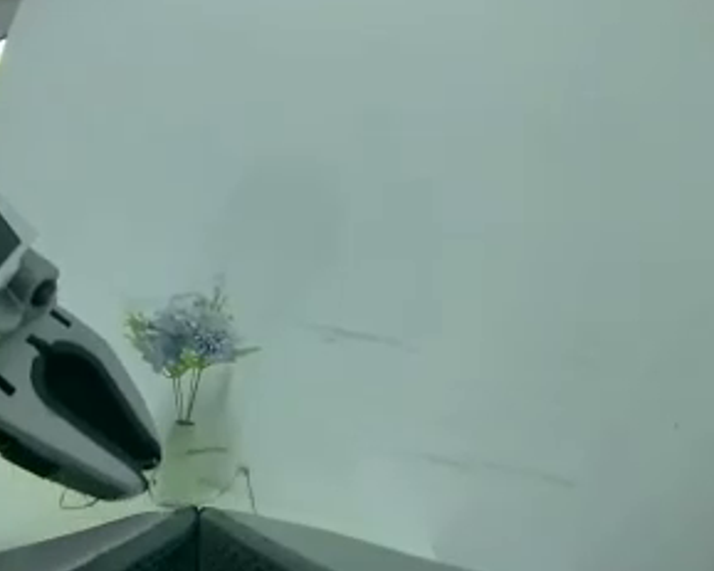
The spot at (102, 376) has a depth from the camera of 17.7 cm.
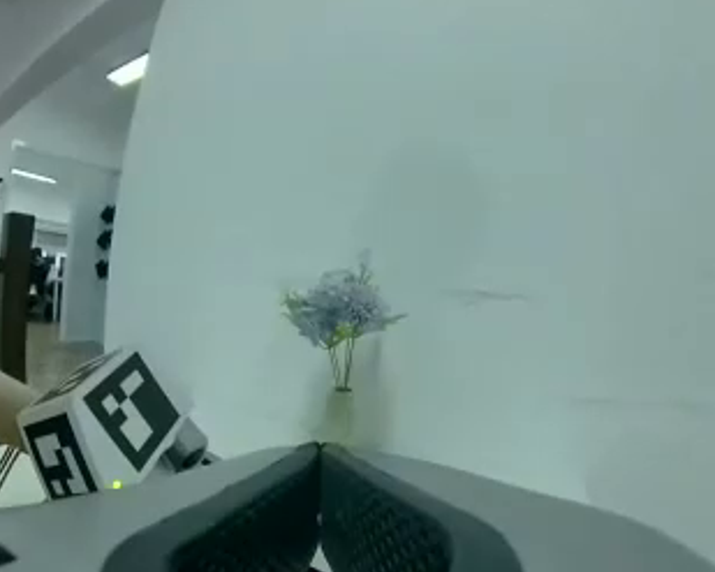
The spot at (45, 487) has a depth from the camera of 13.2 cm.
